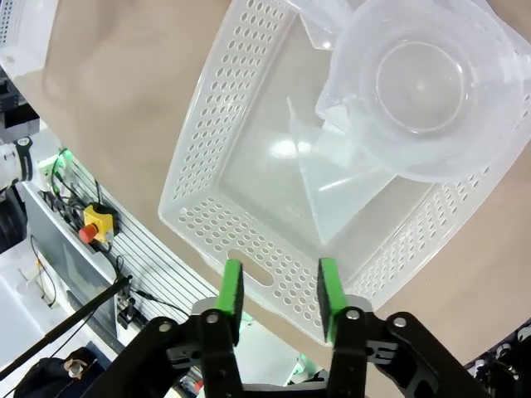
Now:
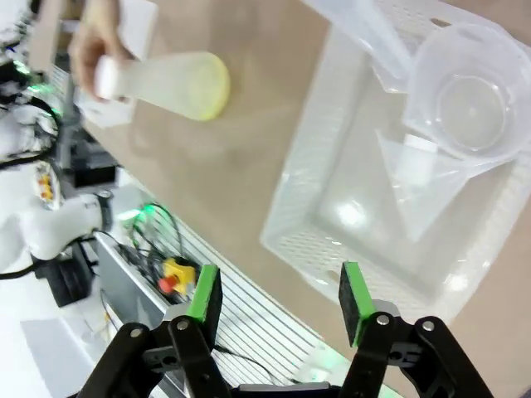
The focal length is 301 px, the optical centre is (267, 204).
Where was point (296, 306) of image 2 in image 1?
[207, 272]
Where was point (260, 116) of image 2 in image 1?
[166, 64]
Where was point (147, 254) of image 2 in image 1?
[67, 201]
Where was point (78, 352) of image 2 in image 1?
[15, 306]
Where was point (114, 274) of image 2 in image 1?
[40, 221]
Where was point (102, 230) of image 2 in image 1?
[22, 180]
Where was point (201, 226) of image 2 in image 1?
[109, 181]
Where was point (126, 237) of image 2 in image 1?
[47, 184]
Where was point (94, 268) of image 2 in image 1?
[25, 209]
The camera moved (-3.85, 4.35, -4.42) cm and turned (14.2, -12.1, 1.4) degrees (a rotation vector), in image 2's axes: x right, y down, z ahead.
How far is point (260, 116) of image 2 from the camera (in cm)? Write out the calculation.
Match in image 1: (166, 64)
Lens distortion: too large to triangulate
Depth by eye ≈ 40.0 cm
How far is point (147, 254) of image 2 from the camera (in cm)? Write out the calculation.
Match in image 1: (67, 201)
Lens distortion: too large to triangulate
Depth by eye ≈ 88.9 cm
